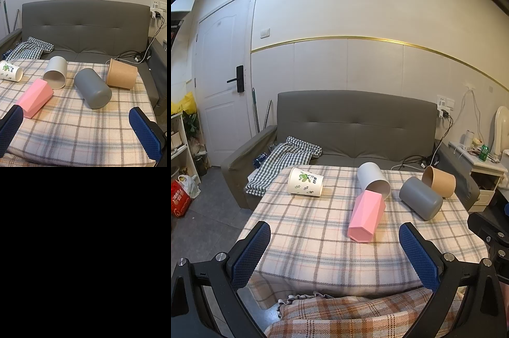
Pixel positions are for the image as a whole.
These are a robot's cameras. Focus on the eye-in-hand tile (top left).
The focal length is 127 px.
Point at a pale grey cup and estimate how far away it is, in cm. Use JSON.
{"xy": [55, 72], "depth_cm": 37.9}
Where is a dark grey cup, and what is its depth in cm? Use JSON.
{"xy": [93, 88], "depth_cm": 30.5}
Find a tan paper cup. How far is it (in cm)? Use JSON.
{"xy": [121, 73], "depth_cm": 35.0}
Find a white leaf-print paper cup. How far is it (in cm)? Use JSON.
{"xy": [10, 71], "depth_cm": 39.1}
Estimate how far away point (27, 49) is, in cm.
99.6
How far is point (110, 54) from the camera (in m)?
1.033
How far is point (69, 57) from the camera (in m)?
1.010
